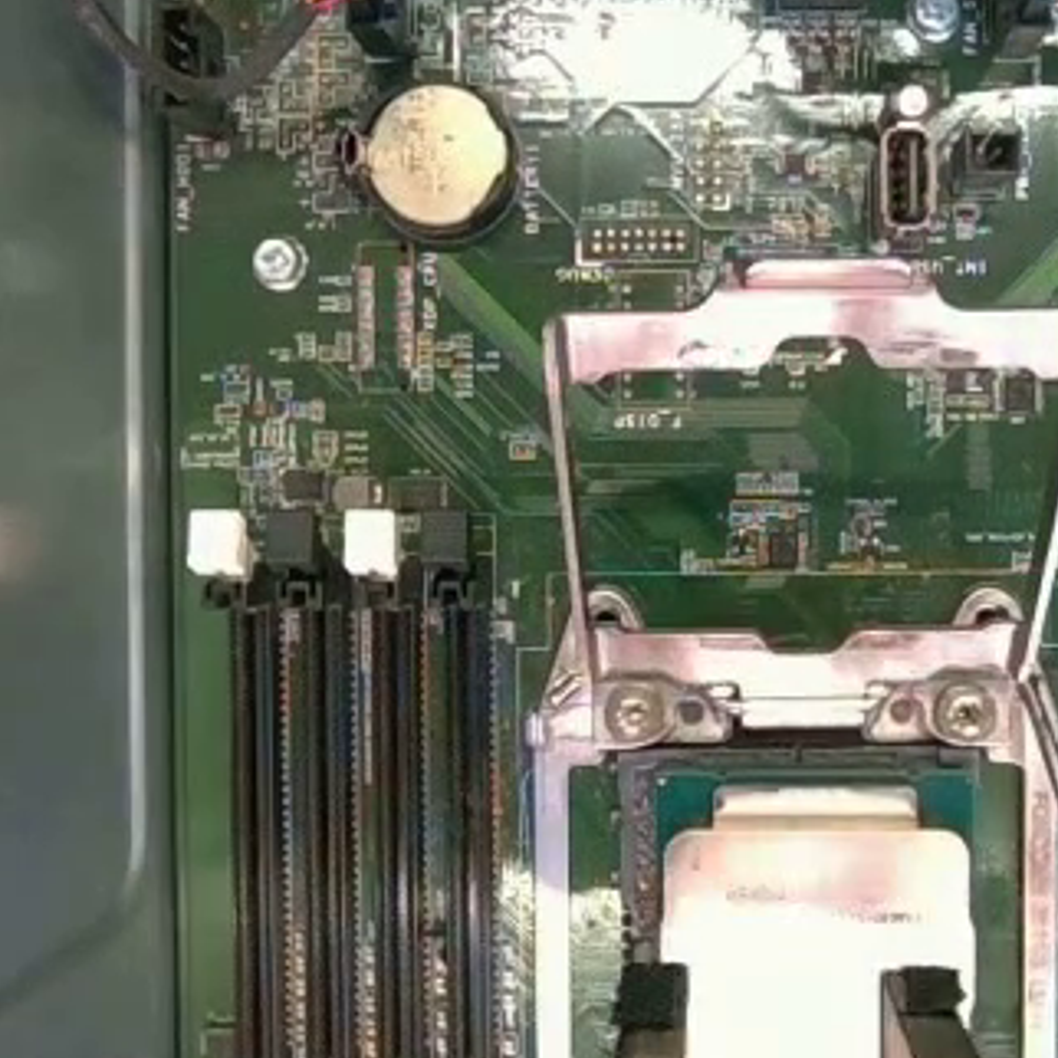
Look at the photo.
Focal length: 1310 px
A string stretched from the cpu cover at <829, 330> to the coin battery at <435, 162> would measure 60 millimeters.
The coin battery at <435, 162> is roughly 22 millimeters across.
